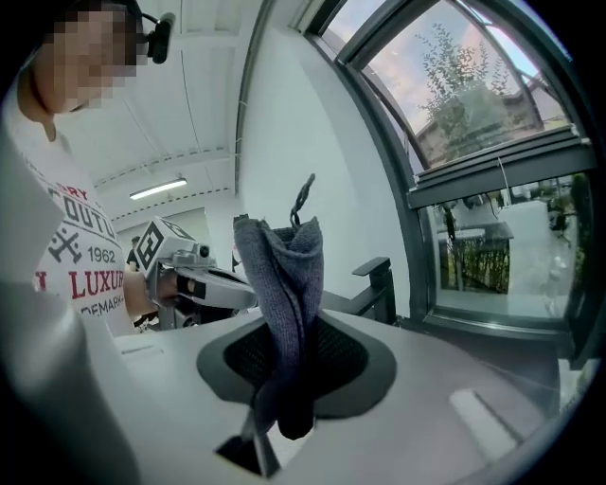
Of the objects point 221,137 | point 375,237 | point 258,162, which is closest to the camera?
point 375,237

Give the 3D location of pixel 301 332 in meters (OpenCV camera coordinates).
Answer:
(0.001, 0.061, 0.083)

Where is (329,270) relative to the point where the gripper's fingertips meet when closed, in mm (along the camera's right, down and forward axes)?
(144, 96, 548)

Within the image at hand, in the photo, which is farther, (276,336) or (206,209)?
(206,209)

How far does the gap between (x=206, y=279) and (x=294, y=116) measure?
2.694ft

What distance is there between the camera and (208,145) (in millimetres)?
2029

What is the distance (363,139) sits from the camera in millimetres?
476

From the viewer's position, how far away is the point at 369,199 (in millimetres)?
446

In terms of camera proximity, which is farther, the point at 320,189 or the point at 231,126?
the point at 231,126

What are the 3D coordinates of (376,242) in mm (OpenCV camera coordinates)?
(254, 11, 442)

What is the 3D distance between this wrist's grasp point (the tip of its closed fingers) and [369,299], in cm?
23.2

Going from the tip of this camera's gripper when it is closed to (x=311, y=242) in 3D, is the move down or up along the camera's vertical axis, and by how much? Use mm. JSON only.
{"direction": "up", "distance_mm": 51}

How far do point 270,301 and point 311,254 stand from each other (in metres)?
0.04

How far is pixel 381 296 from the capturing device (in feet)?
0.91

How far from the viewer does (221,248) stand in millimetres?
3860

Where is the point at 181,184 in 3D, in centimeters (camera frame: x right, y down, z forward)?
(-229.1, -105.3, 219.9)

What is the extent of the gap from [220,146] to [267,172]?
1940 mm

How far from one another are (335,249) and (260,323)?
1.731 feet

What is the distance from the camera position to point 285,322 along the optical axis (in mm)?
80

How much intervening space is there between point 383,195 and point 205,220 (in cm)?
455.7

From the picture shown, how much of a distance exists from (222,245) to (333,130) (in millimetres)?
4230

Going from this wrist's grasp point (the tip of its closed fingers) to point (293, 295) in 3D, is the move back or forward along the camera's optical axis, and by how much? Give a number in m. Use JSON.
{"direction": "back", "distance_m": 0.021}

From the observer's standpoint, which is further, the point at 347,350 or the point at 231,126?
the point at 231,126

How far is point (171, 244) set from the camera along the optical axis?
0.15 m

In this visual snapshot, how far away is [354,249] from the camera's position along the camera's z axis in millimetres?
481

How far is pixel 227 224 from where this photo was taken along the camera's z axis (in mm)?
3945

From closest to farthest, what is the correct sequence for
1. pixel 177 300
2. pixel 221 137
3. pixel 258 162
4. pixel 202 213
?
pixel 177 300
pixel 258 162
pixel 221 137
pixel 202 213
